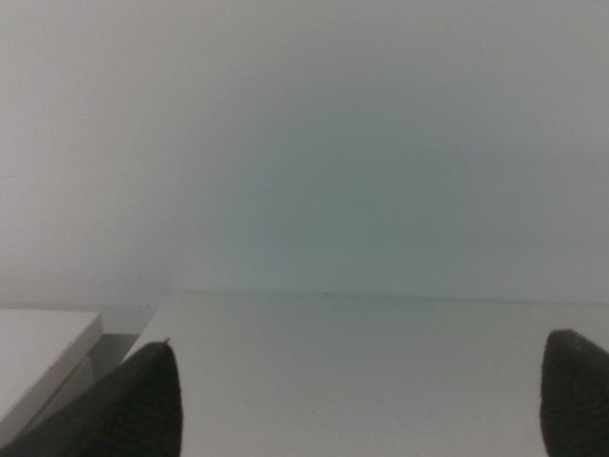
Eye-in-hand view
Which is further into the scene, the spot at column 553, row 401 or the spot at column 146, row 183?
spot at column 146, row 183
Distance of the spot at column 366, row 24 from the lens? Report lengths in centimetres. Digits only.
57.2
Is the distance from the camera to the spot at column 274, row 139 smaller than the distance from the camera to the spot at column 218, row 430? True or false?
false
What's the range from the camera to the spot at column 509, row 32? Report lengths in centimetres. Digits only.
56.0
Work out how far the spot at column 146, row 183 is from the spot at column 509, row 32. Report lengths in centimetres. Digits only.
40.2
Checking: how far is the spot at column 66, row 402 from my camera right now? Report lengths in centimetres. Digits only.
54.6
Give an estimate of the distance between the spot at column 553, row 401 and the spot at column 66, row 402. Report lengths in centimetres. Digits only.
52.2
